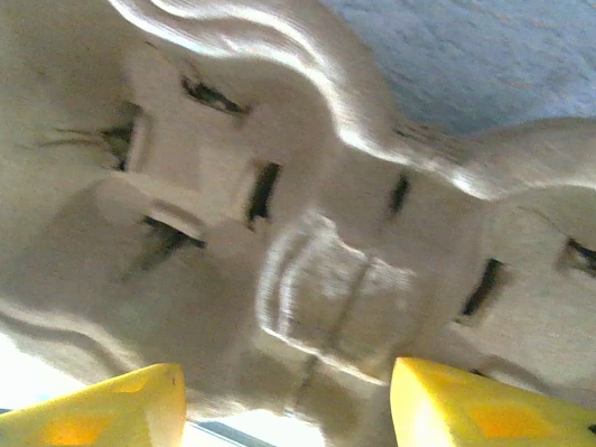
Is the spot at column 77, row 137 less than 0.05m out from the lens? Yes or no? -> no
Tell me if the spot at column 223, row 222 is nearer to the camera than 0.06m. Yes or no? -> no
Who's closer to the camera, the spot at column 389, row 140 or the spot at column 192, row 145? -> the spot at column 389, row 140
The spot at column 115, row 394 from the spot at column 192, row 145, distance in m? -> about 0.069m
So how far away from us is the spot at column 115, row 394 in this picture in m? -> about 0.075m
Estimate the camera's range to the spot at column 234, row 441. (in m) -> about 0.207m
